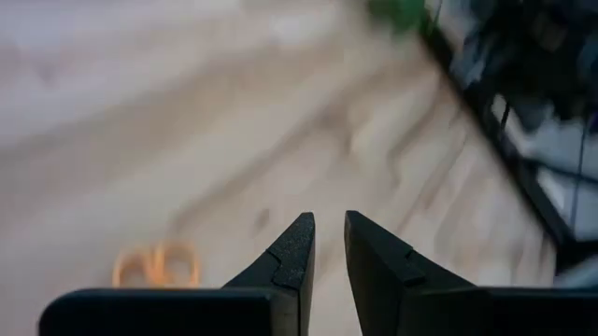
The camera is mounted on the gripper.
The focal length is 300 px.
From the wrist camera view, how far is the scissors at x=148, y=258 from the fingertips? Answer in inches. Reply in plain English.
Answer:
Roughly 6.6 inches.
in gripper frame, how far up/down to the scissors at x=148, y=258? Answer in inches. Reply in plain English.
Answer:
It's 3.1 inches down.
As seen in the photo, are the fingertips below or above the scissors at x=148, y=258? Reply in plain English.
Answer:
The fingertips appear above the scissors at x=148, y=258 in the photo.
